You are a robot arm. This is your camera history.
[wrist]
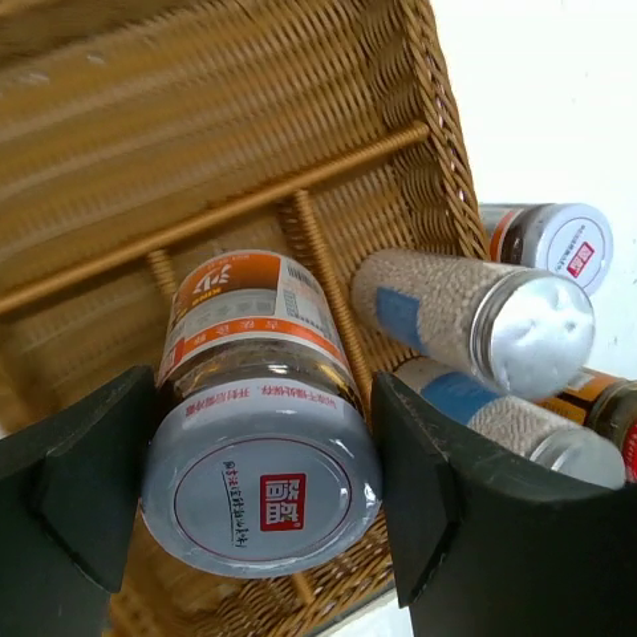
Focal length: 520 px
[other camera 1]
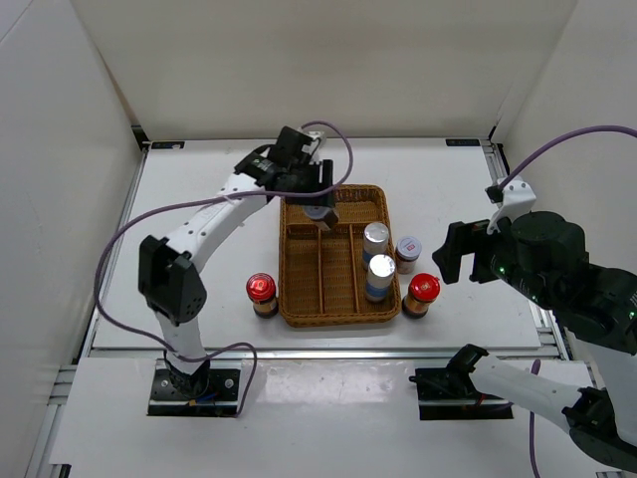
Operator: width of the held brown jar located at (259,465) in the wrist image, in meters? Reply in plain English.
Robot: I'd say 0.046 meters.
